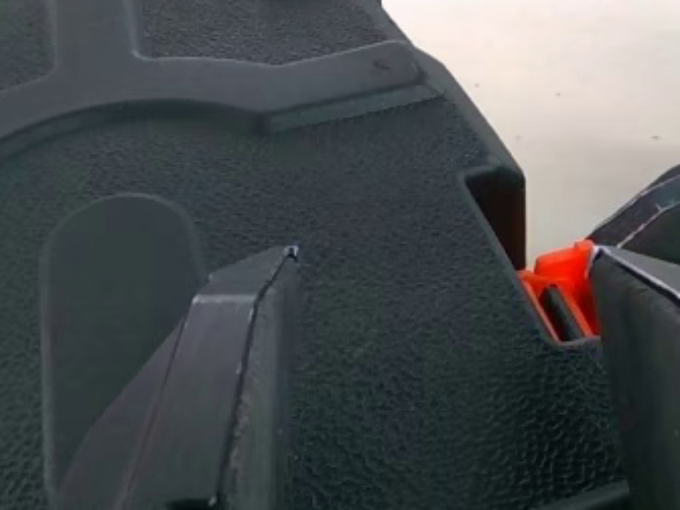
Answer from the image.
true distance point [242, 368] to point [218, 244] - 1.8 inches
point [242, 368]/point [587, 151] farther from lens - point [587, 151]
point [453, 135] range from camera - 5.5 inches
